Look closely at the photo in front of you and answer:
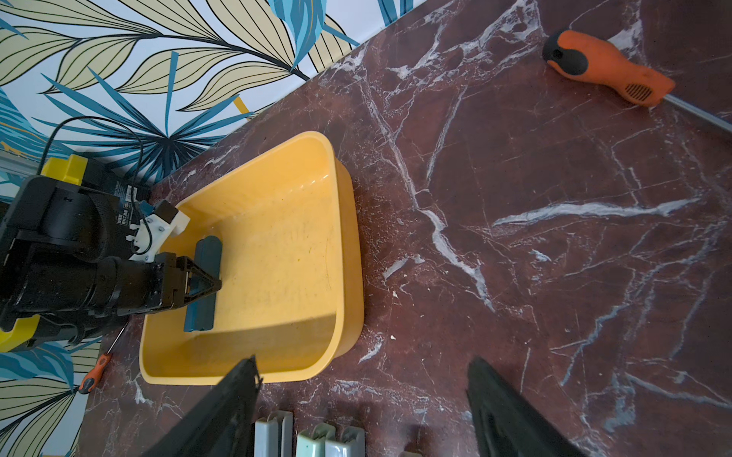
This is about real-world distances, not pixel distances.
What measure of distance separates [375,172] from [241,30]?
321 mm

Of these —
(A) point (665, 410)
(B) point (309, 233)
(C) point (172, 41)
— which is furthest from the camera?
(C) point (172, 41)

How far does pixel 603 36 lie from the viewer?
242 millimetres

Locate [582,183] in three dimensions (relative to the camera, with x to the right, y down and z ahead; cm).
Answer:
(19.1, -3.3, 22.0)

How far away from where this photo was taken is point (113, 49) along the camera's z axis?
1.375ft

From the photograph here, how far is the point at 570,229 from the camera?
0.710ft

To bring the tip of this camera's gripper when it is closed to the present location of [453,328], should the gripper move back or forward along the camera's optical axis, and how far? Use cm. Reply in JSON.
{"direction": "forward", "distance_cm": 14.6}

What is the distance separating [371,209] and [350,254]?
80 mm

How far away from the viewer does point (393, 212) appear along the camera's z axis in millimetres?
305

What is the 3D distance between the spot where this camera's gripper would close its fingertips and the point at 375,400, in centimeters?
20.1

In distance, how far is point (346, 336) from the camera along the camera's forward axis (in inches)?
9.13

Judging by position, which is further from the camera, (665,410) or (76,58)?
(76,58)

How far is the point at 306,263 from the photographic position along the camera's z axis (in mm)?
346

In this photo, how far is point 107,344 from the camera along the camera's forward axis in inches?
22.68

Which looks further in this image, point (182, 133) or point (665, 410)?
point (182, 133)

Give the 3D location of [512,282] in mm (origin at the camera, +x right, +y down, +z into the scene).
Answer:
(135, 47, 228)

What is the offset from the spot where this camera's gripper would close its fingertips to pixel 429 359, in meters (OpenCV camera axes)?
(0.066, 0.069, 0.149)

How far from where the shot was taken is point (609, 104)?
0.226 m

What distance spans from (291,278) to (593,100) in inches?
14.52

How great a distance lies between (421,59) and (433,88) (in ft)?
0.171

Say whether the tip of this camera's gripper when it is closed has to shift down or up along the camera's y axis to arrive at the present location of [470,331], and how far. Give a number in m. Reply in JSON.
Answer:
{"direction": "down", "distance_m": 0.040}

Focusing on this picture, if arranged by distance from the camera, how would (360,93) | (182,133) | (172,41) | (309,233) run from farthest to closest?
(182,133) → (172,41) → (360,93) → (309,233)

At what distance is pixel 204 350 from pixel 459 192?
0.424 meters

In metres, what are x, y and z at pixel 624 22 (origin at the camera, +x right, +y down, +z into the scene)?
(0.244, -0.173, 0.236)

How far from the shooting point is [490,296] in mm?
233

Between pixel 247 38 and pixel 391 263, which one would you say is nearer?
pixel 391 263

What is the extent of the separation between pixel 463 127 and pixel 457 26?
0.141m
